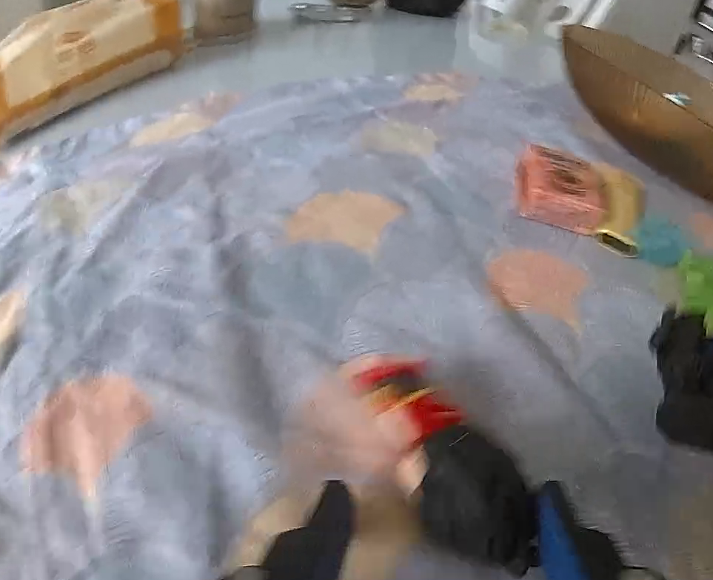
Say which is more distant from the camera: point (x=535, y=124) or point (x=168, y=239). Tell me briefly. Point (x=535, y=124) lies farther out.
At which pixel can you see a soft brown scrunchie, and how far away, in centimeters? I can't see the soft brown scrunchie here.
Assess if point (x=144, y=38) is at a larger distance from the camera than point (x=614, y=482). Yep.
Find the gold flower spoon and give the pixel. I don't see the gold flower spoon anywhere in the frame.
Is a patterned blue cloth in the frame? Yep.
